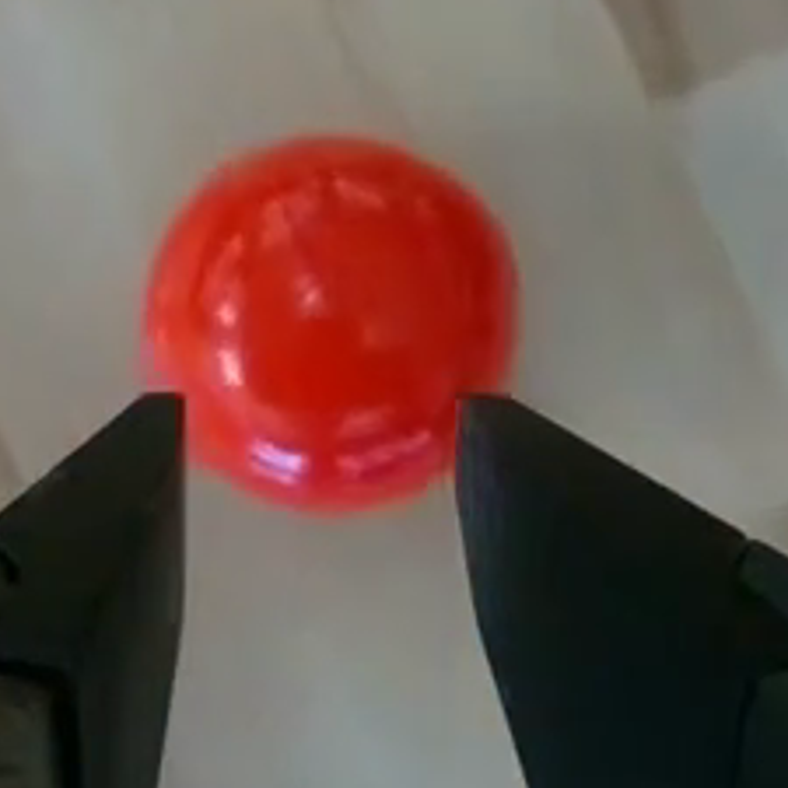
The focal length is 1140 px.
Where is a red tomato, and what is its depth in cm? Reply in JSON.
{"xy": [334, 316], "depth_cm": 13.9}
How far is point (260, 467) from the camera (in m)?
0.14
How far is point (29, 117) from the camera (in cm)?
18.3
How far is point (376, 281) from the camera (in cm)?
14.0
